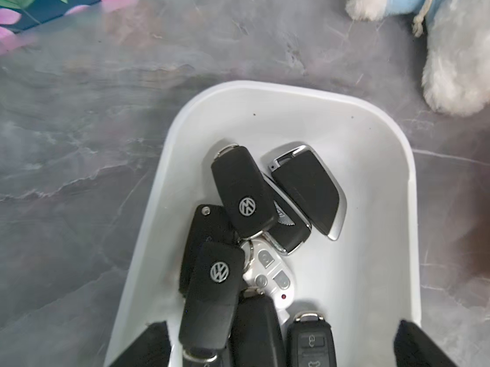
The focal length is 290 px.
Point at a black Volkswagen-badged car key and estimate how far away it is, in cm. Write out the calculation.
Position in the image: (256, 330)
Edges: (233, 353), (283, 345)
Apparent size = √((283 − 233)² + (353 − 345)²) = 51 px
Actual size ≈ 3.4 cm
Distance from the camera = focal length × actual size / apparent size = 290 × 3.4 / 51 = 19.3 cm
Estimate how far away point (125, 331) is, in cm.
16.1
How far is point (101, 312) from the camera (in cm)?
21.7
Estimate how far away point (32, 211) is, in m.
0.24
